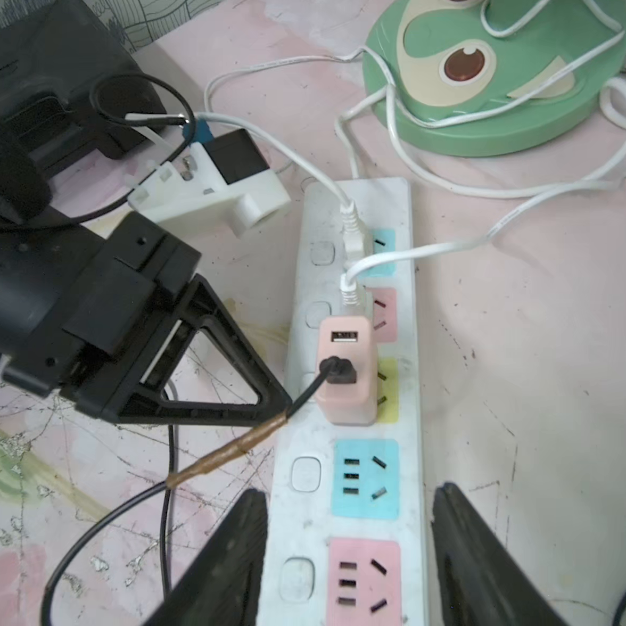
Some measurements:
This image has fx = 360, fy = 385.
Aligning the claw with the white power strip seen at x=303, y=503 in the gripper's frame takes 2.3 centimeters left and 7.8 centimeters down.
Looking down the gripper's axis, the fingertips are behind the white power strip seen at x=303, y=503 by 5.7 centimeters.
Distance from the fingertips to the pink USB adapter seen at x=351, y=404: 6.4 centimeters.
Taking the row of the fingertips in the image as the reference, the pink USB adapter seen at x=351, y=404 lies above it.
